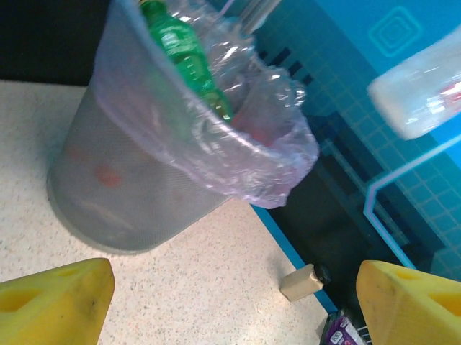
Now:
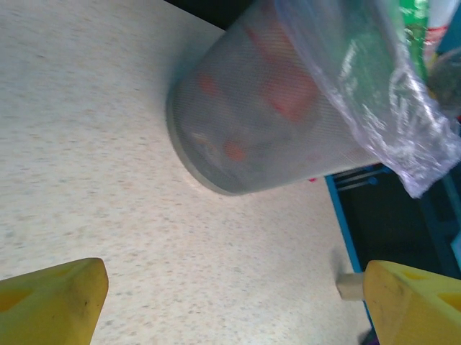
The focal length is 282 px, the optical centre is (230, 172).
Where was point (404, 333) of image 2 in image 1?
on the gripper
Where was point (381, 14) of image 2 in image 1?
[160, 69]
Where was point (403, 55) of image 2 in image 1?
[193, 101]
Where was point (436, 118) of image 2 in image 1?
[256, 146]
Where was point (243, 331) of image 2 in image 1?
out of view
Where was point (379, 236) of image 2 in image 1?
[307, 226]
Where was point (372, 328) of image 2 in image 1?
[329, 314]
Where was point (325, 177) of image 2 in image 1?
hidden
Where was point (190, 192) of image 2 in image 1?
hidden
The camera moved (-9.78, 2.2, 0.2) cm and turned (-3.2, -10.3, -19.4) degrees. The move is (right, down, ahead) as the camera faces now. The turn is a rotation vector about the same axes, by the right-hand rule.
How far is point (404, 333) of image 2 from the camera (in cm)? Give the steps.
Same point in image 1: it moves with the camera, so can't triangulate
Depth by eye ~ 7.2 cm
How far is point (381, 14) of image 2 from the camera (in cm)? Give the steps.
Same point in image 1: (160, 69)
Lens distortion: small
Corrected for the turn = (160, 69) rotated by (3.2, 10.3, 19.4) degrees = (251, 44)
Disparity in x = 251 - 381 = -130 px
Pixels from centre = 251 - 230 = 21 px
Depth = (focal length * move right - pixels from centre * move ahead) / disparity = (282 * (-9.78) - 21 * 0.2) / (-130) = (-2757.96 - 4.2) / (-130) = -2762.16 / (-130) = 21.2 cm
